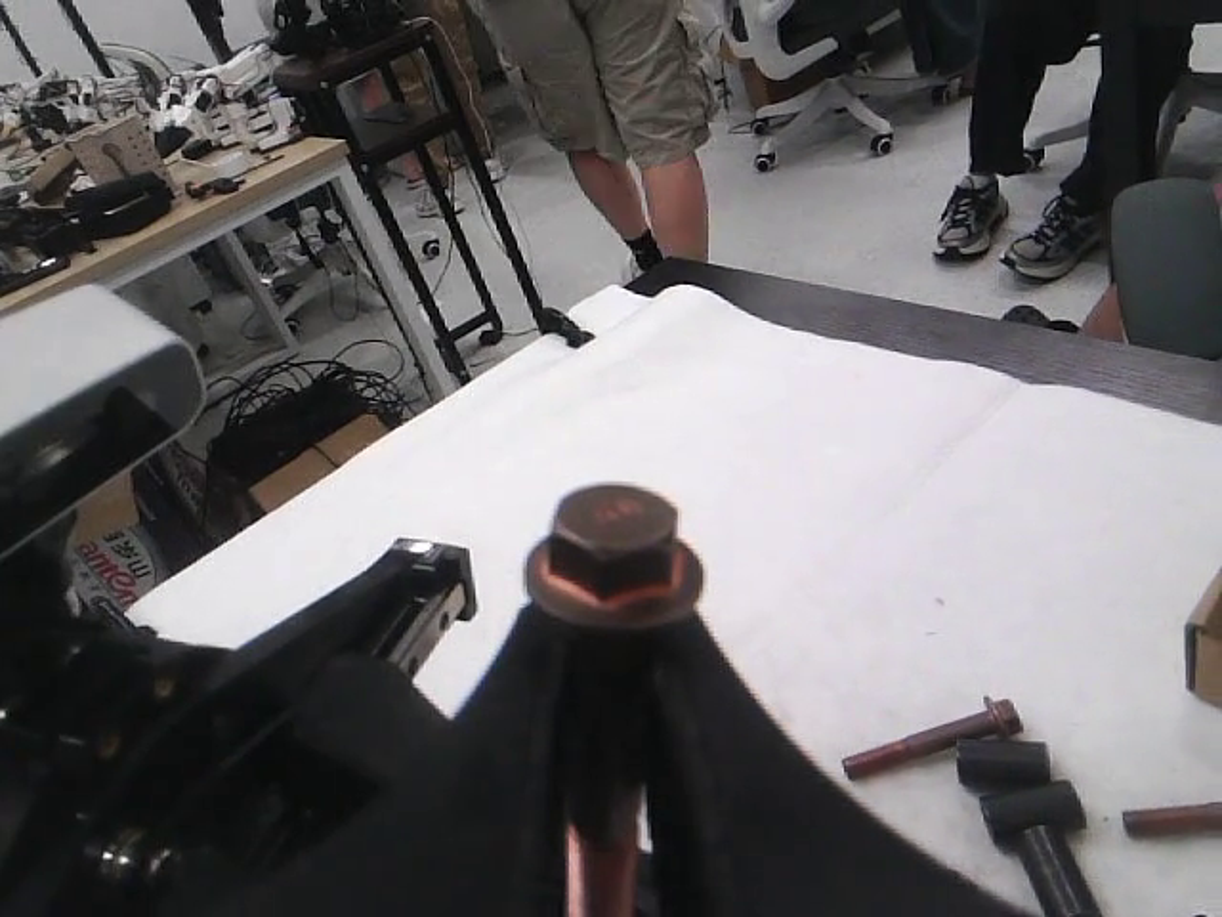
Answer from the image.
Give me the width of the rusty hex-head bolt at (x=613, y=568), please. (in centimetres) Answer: Approx. 1.9 centimetres.
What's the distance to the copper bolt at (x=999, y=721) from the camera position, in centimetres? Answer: Approx. 38.4 centimetres.
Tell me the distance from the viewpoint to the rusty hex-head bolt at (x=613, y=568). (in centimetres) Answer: Approx. 9.9 centimetres.
